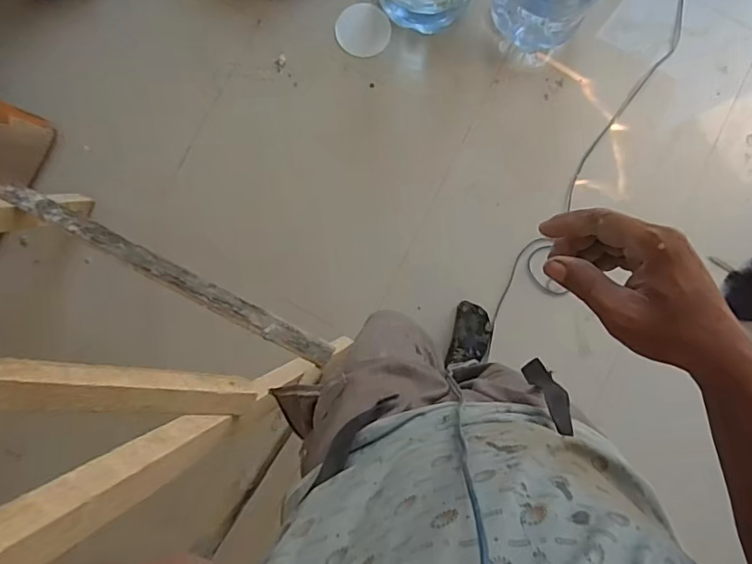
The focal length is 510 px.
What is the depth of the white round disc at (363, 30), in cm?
132.2
